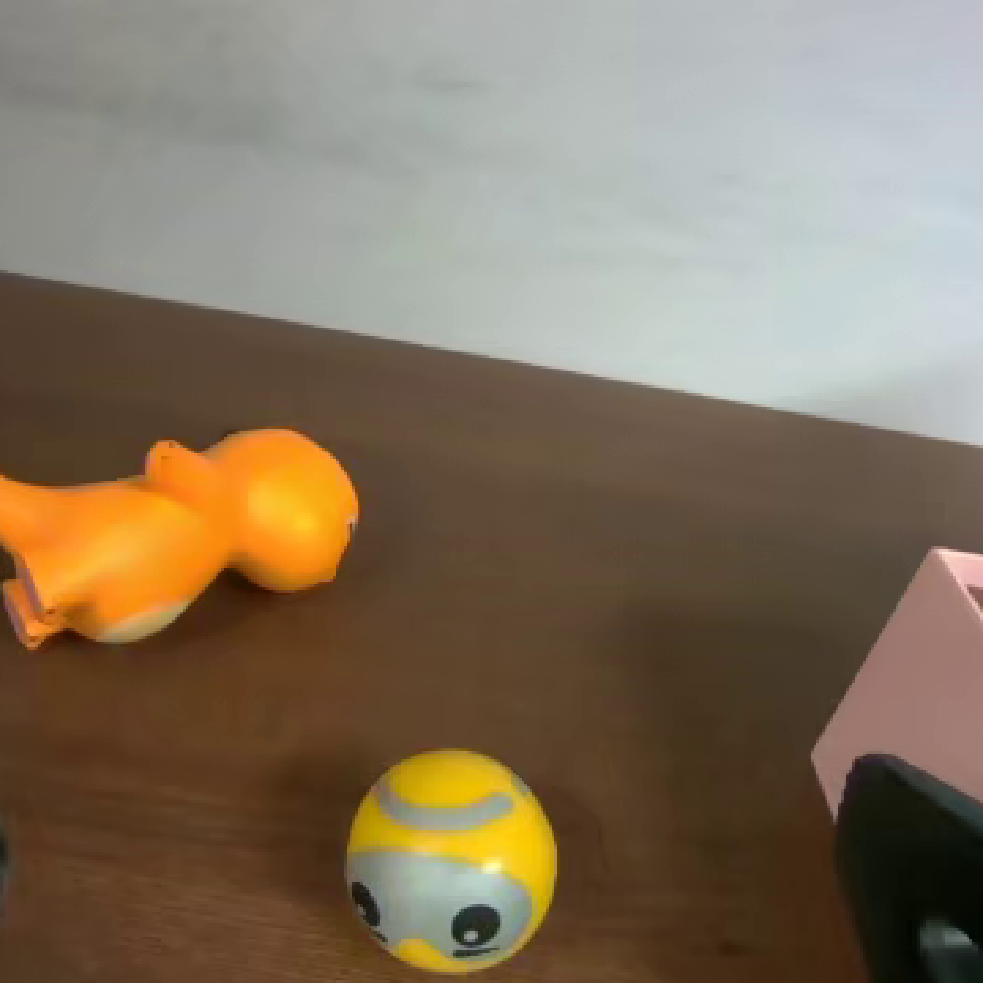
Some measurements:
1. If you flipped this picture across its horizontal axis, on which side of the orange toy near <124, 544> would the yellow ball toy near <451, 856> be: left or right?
Right
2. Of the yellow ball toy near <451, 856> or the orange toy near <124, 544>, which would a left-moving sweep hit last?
The orange toy
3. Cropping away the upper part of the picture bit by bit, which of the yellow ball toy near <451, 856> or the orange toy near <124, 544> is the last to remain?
The yellow ball toy
